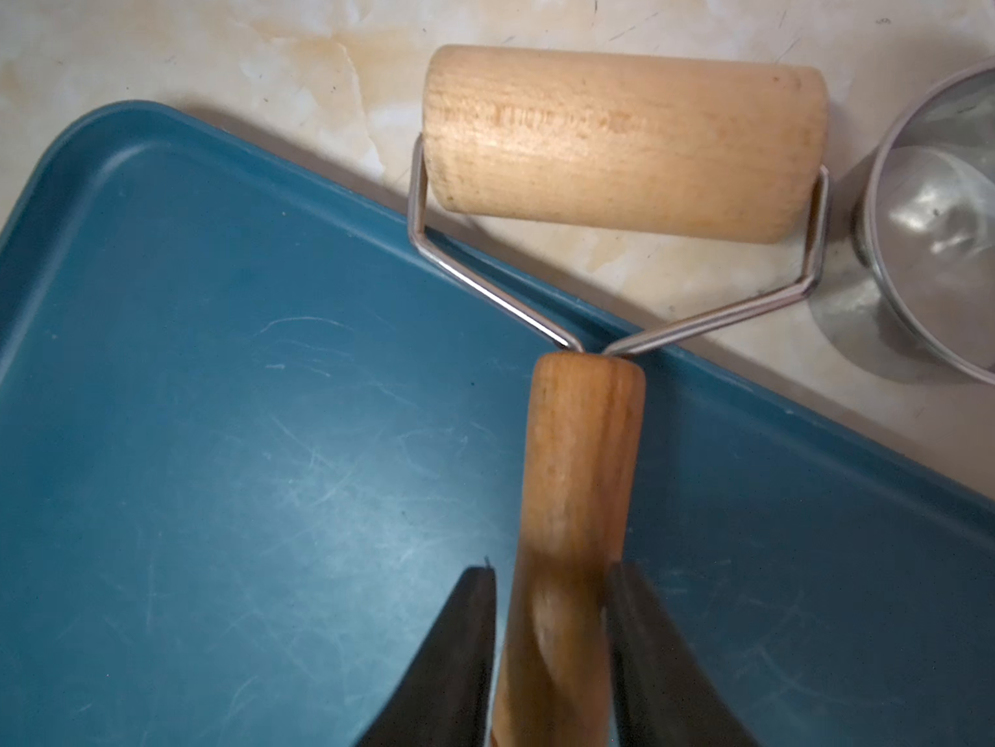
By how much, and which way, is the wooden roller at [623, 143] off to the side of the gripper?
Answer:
0.7 inches to the right
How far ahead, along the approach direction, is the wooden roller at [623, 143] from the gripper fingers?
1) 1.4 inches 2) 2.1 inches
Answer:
2
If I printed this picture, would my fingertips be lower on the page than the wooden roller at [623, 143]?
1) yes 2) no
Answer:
1
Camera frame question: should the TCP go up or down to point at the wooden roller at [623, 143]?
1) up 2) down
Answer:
1
